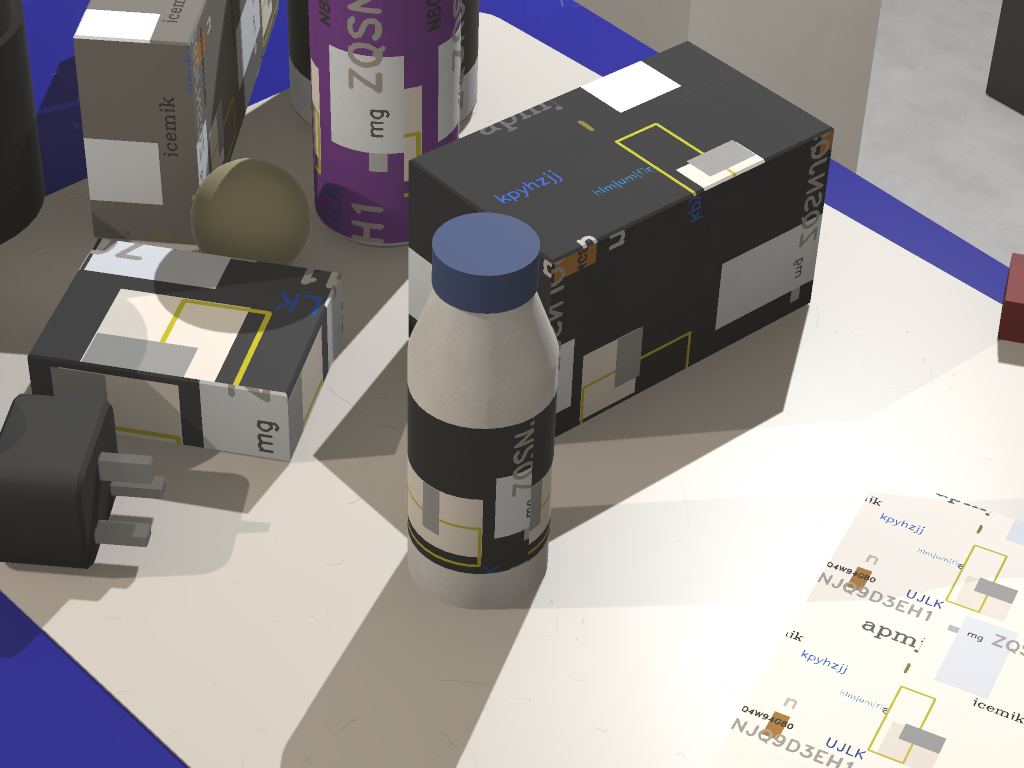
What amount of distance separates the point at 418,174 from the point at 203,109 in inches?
4.25

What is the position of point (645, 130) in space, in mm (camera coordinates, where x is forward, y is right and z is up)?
(765, 45, 85)

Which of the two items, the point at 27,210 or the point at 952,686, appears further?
the point at 27,210

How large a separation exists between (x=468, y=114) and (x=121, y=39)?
16.5 cm

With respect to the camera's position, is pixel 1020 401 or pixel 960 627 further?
pixel 1020 401

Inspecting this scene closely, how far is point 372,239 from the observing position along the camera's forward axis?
829 mm

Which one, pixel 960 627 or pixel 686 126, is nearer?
pixel 960 627

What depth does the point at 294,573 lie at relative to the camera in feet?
2.307

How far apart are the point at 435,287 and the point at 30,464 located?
0.140 m

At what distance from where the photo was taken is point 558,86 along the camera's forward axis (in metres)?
0.926

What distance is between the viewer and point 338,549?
71.2cm

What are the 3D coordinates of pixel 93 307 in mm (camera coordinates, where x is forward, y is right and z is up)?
(757, -138, 25)

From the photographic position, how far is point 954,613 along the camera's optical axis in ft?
2.289

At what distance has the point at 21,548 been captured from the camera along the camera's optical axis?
69.3cm

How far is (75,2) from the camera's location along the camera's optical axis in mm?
968

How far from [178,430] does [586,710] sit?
6.78 inches

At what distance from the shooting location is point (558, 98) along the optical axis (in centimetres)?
77.9
